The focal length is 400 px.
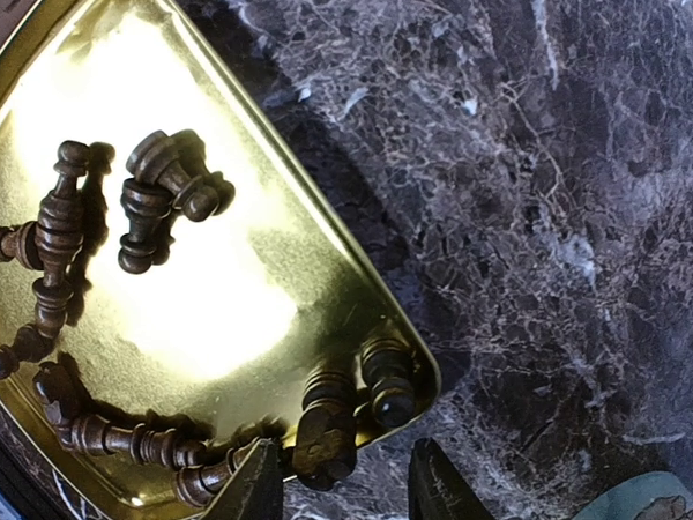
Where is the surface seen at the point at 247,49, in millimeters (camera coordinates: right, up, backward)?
(-27, 58, -97)

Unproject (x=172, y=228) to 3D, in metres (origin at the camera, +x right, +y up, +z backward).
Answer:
(-0.051, 0.009, -0.109)

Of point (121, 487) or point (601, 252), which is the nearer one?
point (601, 252)

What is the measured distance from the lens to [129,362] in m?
0.124

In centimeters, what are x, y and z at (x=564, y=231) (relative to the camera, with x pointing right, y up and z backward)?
(6.4, 0.8, -10.4)

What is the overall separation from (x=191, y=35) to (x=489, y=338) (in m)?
0.124

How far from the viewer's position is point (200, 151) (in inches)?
4.06

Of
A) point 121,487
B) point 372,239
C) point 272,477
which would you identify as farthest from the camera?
point 121,487

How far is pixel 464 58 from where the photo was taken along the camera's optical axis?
9.3cm

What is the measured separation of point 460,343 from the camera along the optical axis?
0.115m

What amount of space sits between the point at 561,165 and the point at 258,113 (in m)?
0.083

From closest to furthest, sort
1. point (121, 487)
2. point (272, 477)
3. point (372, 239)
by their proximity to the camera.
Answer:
point (272, 477), point (372, 239), point (121, 487)

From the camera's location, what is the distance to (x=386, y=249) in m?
0.109

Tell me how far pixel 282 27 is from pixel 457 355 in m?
0.109

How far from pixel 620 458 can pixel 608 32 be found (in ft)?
0.528

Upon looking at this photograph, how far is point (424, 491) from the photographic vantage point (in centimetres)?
8.0

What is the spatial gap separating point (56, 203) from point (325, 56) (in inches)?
3.59

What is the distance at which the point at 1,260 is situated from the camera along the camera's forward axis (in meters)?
0.106

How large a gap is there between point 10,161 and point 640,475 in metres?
0.293

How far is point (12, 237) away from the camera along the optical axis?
103 mm

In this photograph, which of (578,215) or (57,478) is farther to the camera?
(57,478)

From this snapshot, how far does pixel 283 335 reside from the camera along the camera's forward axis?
117 mm

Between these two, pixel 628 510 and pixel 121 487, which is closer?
pixel 628 510
